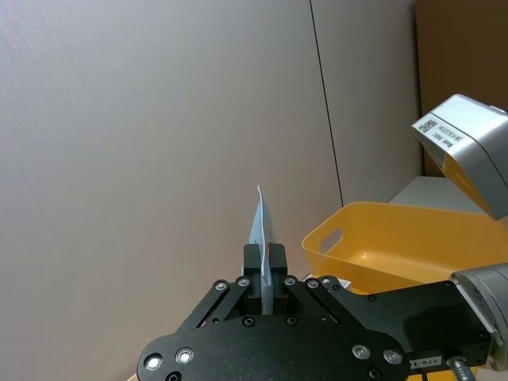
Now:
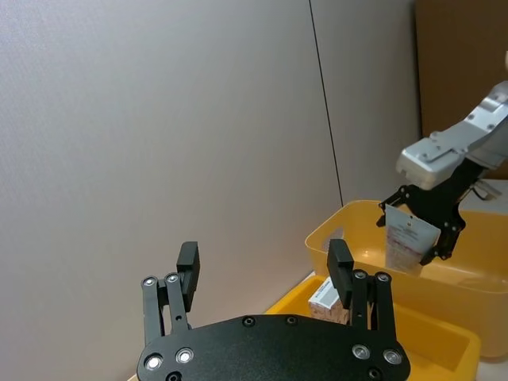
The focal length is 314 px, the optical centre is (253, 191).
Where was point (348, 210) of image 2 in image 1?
[348, 211]
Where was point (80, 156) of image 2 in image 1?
[81, 155]
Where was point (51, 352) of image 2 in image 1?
[50, 349]
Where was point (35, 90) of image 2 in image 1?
[36, 89]
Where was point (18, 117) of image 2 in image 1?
[20, 115]
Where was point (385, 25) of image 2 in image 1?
[386, 27]
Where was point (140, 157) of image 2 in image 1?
[140, 156]
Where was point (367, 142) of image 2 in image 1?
[367, 143]
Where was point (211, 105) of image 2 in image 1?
[211, 105]
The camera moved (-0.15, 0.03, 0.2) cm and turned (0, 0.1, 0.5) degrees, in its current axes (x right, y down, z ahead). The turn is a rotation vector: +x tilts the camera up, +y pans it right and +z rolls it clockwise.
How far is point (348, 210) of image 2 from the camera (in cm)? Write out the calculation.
In image 1: (348, 211)
Lens distortion: small
Corrected for the turn = (348, 211) rotated by (0, -0.1, -0.5) degrees = (348, 210)
Shift in x = 348 − 348 = 0 px, too small to triangulate
Depth by eye ≈ 64.5 cm
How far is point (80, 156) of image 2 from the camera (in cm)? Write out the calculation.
In image 1: (81, 155)
Lens distortion: small
Corrected for the turn = (81, 155) rotated by (0, -0.1, -0.5) degrees = (80, 156)
Shift in x = 80 − 80 = 0 px, too small to triangulate
Depth by eye ≈ 35.0 cm
